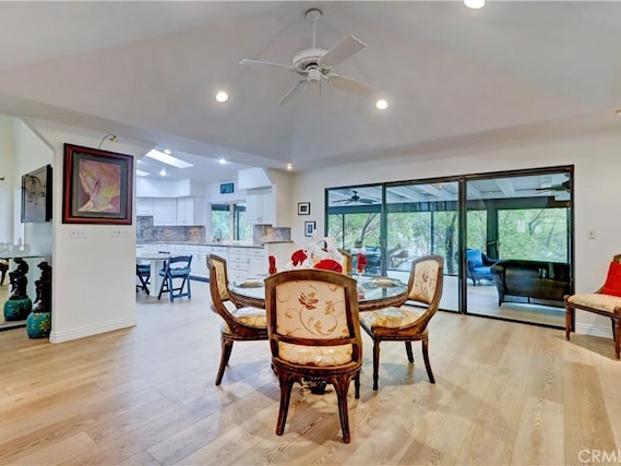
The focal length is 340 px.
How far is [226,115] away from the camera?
391 cm

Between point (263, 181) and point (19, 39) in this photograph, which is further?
point (263, 181)

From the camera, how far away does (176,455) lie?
176 centimetres

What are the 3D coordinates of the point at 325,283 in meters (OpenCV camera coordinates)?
(0.08, 0.27, 1.84)

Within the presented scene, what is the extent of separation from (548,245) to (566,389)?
236cm

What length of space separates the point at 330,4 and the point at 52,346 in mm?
4159

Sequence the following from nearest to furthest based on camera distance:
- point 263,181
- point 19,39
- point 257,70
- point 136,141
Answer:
point 19,39 < point 257,70 < point 136,141 < point 263,181

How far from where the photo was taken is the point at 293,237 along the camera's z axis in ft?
22.4

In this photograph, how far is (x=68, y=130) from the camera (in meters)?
3.53

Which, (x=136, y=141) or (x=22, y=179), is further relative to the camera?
(x=22, y=179)

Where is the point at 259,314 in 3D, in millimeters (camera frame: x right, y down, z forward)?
(-417, 658, 2694)

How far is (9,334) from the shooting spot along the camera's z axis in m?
3.69

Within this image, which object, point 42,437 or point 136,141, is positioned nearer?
point 42,437

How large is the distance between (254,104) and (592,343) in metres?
4.52

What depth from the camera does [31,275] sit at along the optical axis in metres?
4.43

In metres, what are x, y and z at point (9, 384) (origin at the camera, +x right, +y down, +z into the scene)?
(-2.33, 1.17, 2.51)

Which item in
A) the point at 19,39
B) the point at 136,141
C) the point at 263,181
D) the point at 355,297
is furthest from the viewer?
the point at 263,181

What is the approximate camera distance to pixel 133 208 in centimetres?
418

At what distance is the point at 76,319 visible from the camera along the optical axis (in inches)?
142

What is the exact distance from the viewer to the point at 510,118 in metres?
3.64

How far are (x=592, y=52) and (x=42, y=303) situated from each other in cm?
583

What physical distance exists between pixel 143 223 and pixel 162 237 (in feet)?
1.90

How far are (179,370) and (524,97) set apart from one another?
4.08 metres
